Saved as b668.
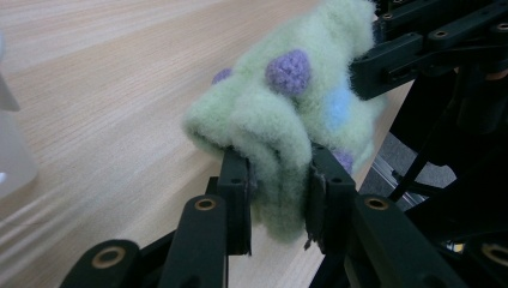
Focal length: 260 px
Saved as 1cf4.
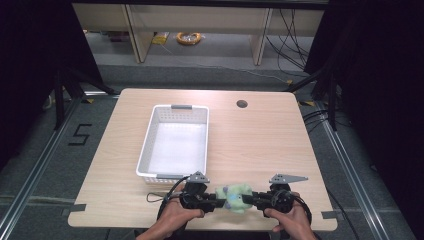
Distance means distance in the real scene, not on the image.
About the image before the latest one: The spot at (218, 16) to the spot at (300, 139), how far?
7 inches.
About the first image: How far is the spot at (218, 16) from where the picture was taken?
9 inches.
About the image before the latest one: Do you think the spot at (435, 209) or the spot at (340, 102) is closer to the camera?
The spot at (340, 102).
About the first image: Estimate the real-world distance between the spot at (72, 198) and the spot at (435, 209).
16 inches.
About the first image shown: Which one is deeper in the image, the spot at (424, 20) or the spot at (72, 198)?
The spot at (424, 20).
